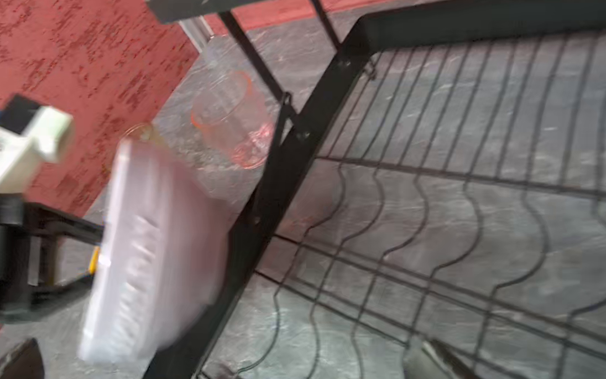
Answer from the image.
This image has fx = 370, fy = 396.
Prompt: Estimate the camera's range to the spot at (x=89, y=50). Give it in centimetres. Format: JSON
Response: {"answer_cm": 59.9}

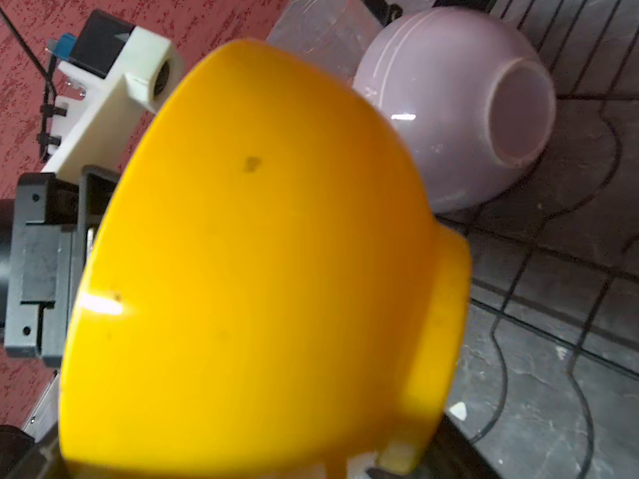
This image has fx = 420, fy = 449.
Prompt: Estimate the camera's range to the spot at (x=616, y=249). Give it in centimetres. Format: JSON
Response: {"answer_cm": 24.2}

